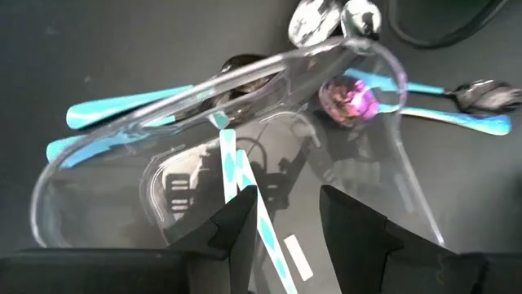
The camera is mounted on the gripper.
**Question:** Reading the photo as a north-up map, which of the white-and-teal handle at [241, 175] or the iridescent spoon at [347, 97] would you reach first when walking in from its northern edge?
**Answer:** The iridescent spoon.

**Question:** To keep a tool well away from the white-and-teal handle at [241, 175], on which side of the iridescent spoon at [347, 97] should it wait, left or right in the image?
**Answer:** Right.

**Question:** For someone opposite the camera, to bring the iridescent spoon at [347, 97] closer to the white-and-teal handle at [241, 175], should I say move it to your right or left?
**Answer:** Right.

